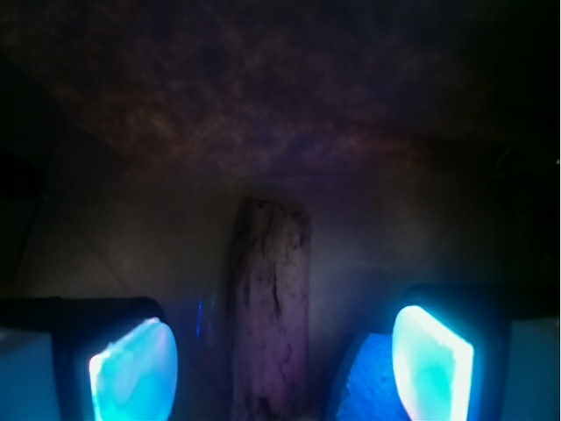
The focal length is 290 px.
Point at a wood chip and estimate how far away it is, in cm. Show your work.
Position in the image: (267, 307)
Edge pixels: (228, 308), (307, 310)
Apparent size = sqrt((307 - 228)**2 + (310 - 308)**2) = 79 px
True size ~ 2.1 cm
Distance from the camera = focal length * true size / apparent size = 290 * 2.1 / 79 = 7.7 cm
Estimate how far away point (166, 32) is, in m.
0.06
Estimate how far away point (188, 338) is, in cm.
8.1
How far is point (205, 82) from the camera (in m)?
0.07
